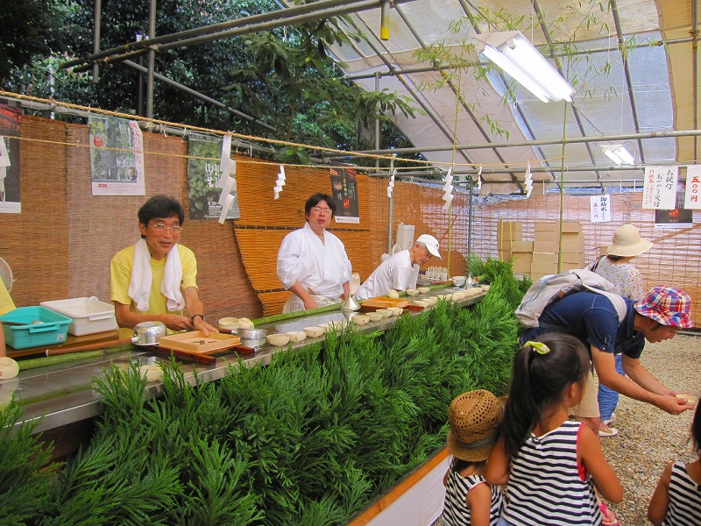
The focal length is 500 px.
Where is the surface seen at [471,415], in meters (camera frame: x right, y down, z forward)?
(0.42, 0.52, 1.70)

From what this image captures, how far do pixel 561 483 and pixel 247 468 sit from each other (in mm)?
1051

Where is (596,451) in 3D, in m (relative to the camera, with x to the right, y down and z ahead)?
(0.79, 0.61, 1.59)

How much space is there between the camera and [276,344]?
236cm

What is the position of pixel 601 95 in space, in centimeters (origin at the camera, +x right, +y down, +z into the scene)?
(412, -274, 812)

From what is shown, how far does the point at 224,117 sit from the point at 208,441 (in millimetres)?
7638

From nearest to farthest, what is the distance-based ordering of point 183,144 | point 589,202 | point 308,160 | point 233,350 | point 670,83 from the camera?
point 233,350 < point 183,144 < point 308,160 < point 670,83 < point 589,202

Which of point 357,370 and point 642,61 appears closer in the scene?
point 357,370

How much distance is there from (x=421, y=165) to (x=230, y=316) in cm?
757

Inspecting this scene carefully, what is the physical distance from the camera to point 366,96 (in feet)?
22.4

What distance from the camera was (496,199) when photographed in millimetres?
11141

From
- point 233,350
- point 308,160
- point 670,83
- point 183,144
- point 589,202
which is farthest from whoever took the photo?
point 589,202

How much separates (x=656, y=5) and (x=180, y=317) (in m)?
6.52

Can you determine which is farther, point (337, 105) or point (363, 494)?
point (337, 105)

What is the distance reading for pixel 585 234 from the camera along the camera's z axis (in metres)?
10.2

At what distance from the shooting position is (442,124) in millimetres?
9148

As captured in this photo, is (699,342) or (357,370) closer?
(357,370)

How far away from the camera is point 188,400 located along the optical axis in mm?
1712

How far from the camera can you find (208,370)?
1.95m

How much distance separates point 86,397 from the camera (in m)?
1.62

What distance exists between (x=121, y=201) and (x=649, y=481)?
4569 millimetres

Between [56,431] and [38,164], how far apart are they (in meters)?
2.68

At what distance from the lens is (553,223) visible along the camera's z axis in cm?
956
